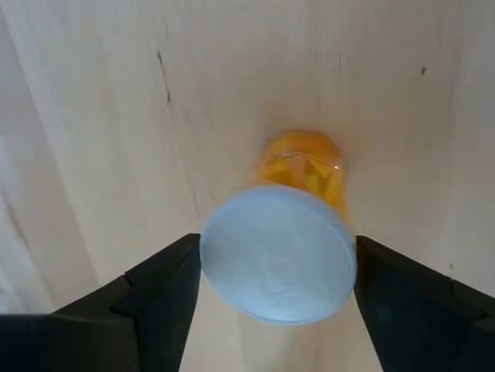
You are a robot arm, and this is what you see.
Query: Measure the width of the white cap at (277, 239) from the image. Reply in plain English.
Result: A grasp on the white cap at (277, 239) requires a jaw opening of about 4.2 cm.
